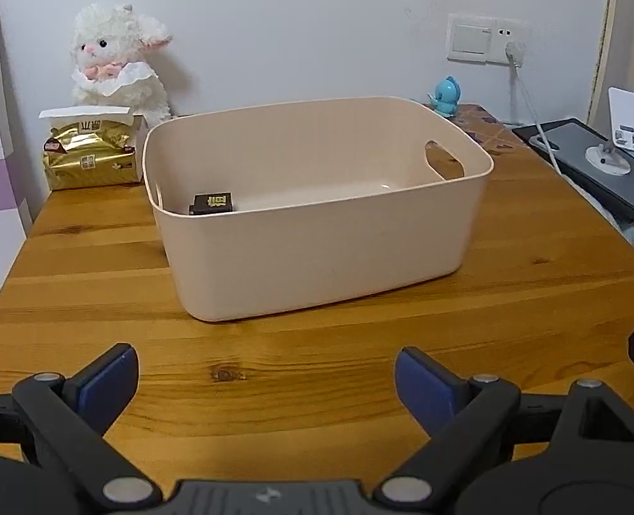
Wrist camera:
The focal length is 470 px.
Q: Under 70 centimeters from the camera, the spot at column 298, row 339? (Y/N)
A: Y.
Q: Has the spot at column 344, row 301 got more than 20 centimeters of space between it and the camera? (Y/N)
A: Y.
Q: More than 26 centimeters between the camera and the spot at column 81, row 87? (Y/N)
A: Y.
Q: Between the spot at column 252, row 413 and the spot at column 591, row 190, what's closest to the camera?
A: The spot at column 252, row 413.
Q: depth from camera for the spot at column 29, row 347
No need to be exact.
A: 36 centimeters.
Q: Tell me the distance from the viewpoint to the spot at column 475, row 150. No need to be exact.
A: 43 centimeters.
